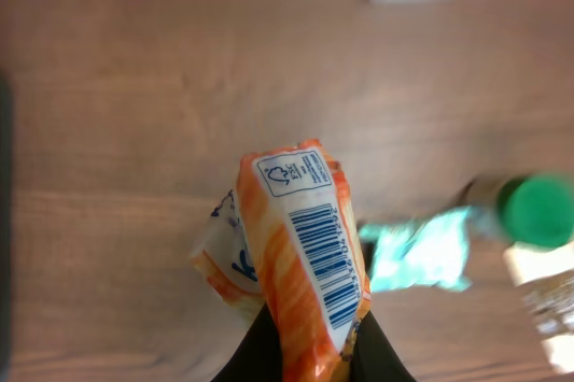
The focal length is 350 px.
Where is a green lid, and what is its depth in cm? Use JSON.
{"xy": [539, 200], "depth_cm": 28.8}
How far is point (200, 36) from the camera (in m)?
0.35
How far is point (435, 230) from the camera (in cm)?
34.3
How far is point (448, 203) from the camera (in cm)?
37.0
